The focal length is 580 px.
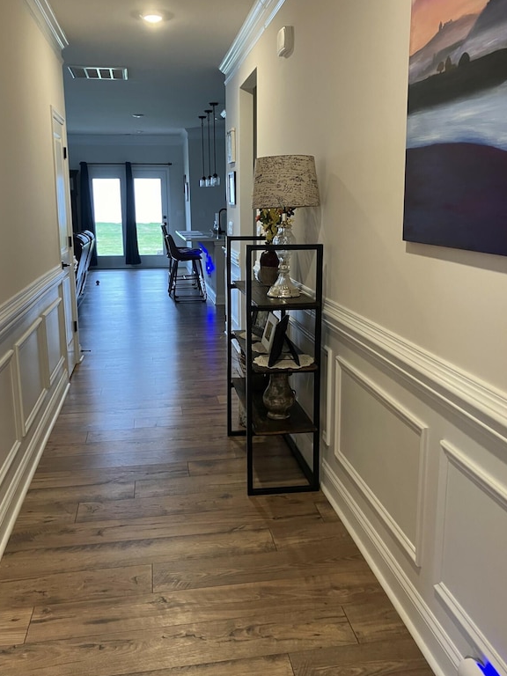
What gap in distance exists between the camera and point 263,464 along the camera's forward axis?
9.90ft

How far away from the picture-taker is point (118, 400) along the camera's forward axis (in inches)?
158

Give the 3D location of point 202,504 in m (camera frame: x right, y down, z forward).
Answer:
(-0.23, 0.75, 2.62)

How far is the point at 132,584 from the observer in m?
2.09

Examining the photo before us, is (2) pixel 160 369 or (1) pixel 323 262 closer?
(1) pixel 323 262

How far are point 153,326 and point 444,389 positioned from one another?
5.01 meters

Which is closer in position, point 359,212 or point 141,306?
point 359,212

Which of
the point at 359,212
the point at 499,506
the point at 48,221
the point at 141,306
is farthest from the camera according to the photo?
the point at 141,306

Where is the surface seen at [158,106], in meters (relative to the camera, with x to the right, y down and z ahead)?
(-1.24, -3.03, 7.51)

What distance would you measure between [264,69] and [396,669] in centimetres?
339

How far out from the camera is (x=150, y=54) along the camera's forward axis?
465 cm

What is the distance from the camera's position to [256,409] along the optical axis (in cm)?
288

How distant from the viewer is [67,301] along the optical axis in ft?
14.9

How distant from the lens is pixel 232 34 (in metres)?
4.14

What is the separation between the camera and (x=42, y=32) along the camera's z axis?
3.65 meters

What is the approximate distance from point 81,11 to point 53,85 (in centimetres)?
64

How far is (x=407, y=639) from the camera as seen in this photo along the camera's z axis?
1.82m

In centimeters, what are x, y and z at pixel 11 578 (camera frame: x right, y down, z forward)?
(-87, 87, 211)

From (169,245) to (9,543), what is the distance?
6386 millimetres

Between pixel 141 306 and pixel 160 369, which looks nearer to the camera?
pixel 160 369

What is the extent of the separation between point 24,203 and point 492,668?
277 cm

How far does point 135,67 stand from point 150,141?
6.58 metres

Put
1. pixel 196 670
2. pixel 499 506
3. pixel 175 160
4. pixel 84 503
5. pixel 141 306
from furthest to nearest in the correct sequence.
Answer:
pixel 175 160 > pixel 141 306 > pixel 84 503 > pixel 196 670 > pixel 499 506
